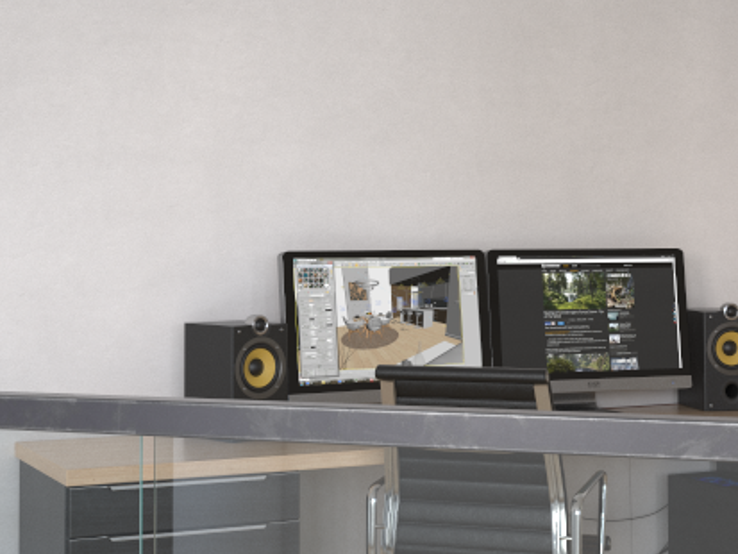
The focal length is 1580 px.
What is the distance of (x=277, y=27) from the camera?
4830 millimetres

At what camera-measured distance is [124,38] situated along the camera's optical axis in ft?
15.2

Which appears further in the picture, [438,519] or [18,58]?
[18,58]

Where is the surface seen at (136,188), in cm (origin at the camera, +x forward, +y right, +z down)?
(466, -68, -26)

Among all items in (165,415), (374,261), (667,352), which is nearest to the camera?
(165,415)

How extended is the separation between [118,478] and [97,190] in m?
2.43

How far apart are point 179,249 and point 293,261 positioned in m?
0.34

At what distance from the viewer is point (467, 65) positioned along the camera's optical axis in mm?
5108

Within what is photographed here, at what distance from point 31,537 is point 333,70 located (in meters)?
2.80

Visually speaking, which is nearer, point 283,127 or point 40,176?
point 40,176

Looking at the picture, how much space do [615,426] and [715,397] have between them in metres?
3.34

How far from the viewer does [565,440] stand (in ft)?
6.66

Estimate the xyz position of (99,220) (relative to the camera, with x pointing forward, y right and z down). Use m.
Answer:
(4.61, -0.78, -0.17)

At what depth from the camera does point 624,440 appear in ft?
6.57

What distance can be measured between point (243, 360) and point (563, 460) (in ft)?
8.27

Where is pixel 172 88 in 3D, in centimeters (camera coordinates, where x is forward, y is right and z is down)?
(470, -59, -56)

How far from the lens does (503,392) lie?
408 cm

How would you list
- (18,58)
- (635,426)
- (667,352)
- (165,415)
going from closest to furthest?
(635,426) < (165,415) < (18,58) < (667,352)

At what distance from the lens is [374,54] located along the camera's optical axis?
4.97 meters

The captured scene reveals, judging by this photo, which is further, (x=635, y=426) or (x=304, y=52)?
(x=304, y=52)

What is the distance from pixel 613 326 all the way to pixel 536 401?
3.93 ft

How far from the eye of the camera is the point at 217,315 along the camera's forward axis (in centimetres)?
477

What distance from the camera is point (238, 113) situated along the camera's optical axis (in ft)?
15.7
